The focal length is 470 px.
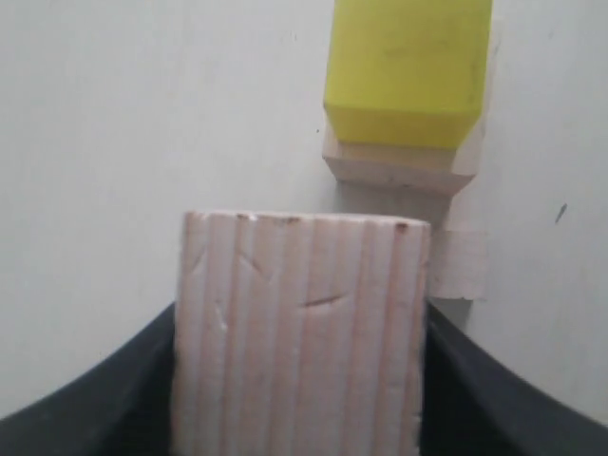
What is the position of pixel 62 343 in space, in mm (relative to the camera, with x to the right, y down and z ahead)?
(-173, 99, 341)

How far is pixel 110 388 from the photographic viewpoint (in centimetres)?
7.3

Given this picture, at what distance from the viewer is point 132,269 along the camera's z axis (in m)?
0.337

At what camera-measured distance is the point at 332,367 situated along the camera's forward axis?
3.30 inches

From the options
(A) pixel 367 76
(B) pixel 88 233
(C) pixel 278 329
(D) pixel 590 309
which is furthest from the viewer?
(B) pixel 88 233

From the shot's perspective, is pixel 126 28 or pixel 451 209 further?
pixel 126 28

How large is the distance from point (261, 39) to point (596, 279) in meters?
0.269

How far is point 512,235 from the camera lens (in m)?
0.296

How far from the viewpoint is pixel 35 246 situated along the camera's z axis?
1.156 ft

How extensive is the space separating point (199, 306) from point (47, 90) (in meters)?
0.344

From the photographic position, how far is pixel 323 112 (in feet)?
1.065

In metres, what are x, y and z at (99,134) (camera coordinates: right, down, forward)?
(-0.152, -0.054, 0.353)

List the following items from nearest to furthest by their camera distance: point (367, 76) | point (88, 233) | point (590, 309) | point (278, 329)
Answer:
point (278, 329)
point (367, 76)
point (590, 309)
point (88, 233)

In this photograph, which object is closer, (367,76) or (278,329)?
(278,329)

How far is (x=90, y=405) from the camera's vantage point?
0.222 ft

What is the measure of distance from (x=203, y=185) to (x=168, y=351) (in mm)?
254

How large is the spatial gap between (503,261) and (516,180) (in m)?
0.052

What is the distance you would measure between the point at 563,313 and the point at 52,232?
0.353m

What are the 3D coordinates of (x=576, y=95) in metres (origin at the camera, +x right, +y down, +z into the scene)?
(0.172, -0.070, 0.297)

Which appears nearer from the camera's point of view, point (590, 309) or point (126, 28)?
point (590, 309)

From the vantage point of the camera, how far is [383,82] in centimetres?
17.7

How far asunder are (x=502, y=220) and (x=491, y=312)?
57 millimetres

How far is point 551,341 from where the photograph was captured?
0.939 ft
